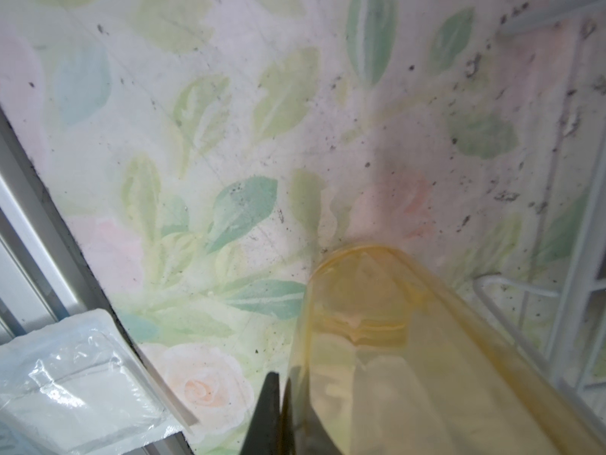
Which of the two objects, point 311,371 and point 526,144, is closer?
point 311,371

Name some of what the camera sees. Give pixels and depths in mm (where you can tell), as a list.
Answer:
- yellow tumbler (383, 334)
- flowered mat (206, 157): 113 mm

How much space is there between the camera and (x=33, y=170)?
10.9 centimetres

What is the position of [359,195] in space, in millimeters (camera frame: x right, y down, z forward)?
(27, -14, 127)

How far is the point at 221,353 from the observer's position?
0.505 feet

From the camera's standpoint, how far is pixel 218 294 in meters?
0.14

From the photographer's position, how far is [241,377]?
6.40 inches

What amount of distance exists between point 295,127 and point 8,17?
0.358 feet

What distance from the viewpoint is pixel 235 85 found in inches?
4.11

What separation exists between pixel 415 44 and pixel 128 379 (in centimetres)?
22.4

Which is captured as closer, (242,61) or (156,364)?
(242,61)

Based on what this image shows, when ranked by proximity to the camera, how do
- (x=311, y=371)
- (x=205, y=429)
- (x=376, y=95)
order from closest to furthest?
1. (x=311, y=371)
2. (x=376, y=95)
3. (x=205, y=429)

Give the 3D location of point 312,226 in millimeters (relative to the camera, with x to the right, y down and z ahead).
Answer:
(4, 0, 130)

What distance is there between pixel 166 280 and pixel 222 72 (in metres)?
0.10

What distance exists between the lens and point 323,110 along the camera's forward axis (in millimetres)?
112

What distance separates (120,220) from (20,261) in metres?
0.06

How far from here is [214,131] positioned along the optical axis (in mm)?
109

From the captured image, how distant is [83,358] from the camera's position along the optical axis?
0.14m
